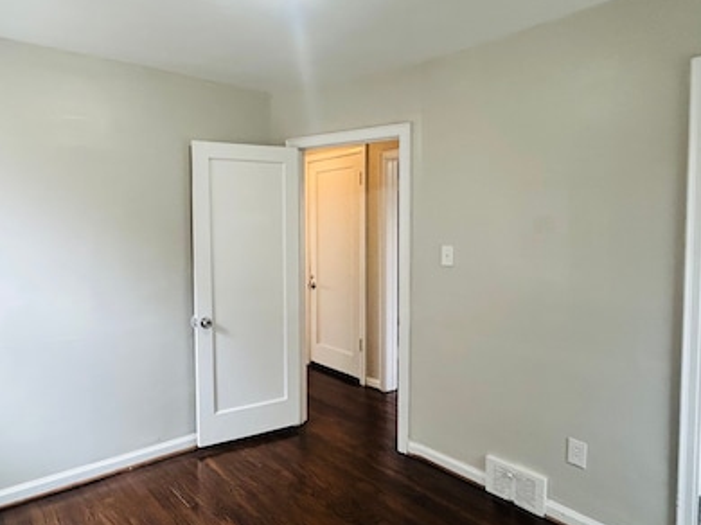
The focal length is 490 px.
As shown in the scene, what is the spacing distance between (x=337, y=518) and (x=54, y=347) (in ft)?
5.72

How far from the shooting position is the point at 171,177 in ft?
9.74

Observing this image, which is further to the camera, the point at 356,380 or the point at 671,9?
the point at 356,380

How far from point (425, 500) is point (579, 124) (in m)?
2.02

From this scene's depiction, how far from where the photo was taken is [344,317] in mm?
4625

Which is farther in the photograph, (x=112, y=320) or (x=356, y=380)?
(x=356, y=380)

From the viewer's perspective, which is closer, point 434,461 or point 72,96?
point 72,96

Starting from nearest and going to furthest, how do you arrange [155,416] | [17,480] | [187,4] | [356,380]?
[187,4]
[17,480]
[155,416]
[356,380]

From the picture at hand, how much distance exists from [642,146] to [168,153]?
2476 millimetres

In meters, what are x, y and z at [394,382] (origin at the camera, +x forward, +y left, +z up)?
(4.39, -0.35, -1.03)

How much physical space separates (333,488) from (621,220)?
196 centimetres

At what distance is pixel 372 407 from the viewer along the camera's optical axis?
4017mm

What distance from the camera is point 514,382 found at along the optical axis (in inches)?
105

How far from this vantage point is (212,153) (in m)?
3.04

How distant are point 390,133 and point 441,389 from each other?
5.16 ft

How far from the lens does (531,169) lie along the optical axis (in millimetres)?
2550

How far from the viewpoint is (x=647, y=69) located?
85.6 inches

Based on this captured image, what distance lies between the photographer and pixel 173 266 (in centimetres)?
302

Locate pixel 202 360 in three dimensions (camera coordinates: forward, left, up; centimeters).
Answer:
(308, 97, -63)

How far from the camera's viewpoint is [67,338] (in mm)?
2573

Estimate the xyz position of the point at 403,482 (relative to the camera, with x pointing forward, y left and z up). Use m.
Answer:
(2.86, -0.28, -1.23)

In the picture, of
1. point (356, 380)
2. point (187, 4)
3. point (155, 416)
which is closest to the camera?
point (187, 4)

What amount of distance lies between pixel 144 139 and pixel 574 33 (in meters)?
2.33
